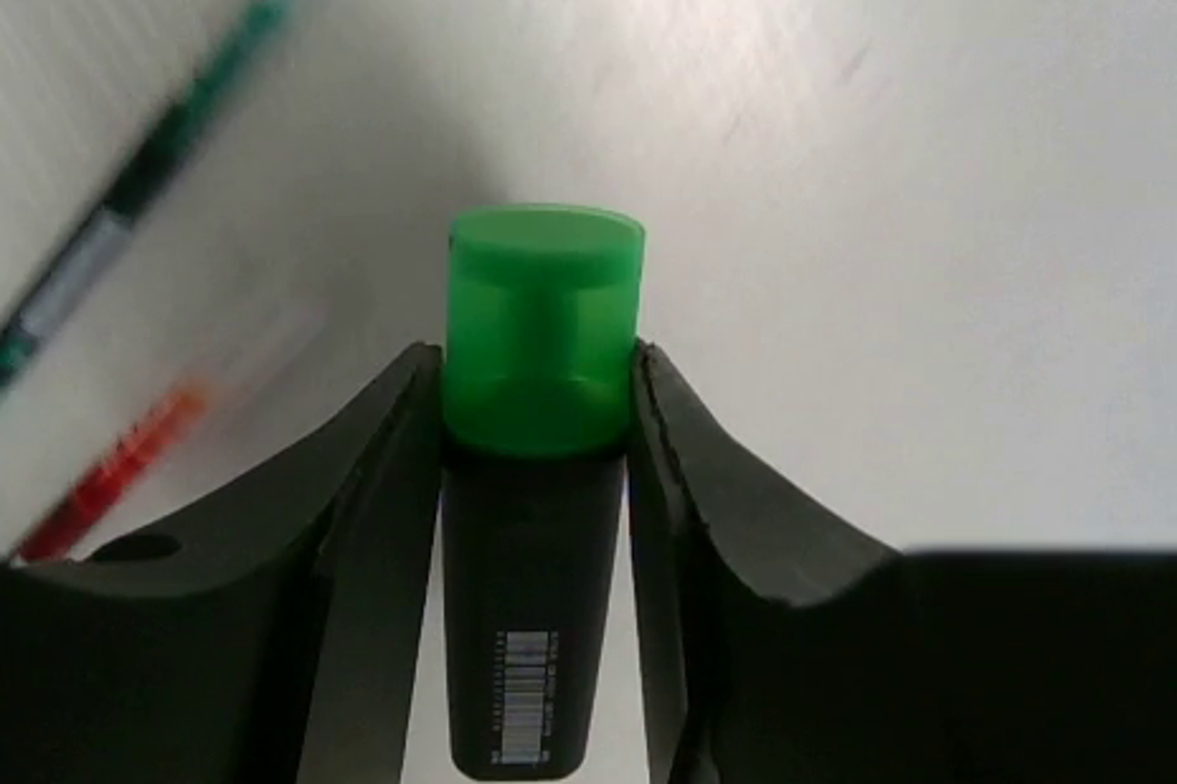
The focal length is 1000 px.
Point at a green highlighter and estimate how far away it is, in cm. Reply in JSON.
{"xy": [541, 277], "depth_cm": 12.8}
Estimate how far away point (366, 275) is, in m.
0.20
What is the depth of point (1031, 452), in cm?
23.0
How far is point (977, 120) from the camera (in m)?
0.21
